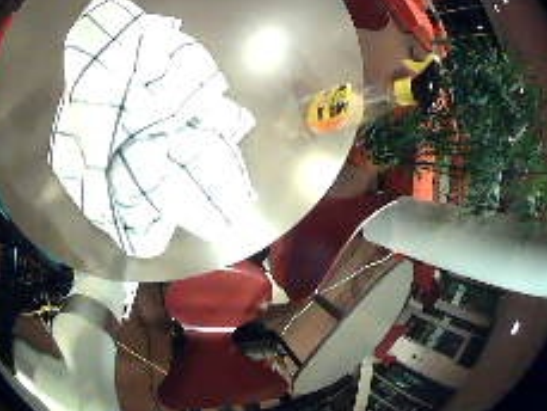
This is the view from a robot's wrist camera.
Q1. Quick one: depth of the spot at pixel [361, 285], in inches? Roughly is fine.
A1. About 106 inches.

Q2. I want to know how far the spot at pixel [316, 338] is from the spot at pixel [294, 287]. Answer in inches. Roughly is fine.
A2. Around 98 inches, point to point.

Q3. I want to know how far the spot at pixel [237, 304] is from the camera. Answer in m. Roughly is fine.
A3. Maybe 0.81 meters.

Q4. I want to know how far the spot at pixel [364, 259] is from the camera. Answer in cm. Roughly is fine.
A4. Looks like 251 centimeters.

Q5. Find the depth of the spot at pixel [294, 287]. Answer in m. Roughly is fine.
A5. Roughly 0.47 meters from the viewpoint.

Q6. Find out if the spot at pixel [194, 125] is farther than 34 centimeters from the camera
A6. no

